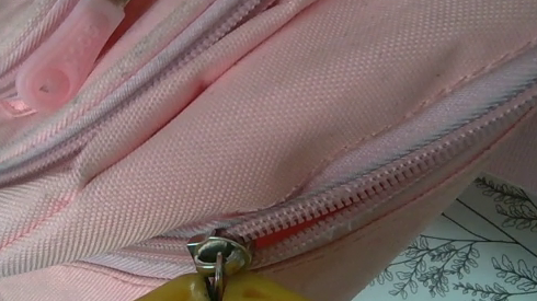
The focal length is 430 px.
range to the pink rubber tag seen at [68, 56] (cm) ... 9
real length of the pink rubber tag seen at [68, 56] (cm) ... 3
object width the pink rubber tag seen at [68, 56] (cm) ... 1
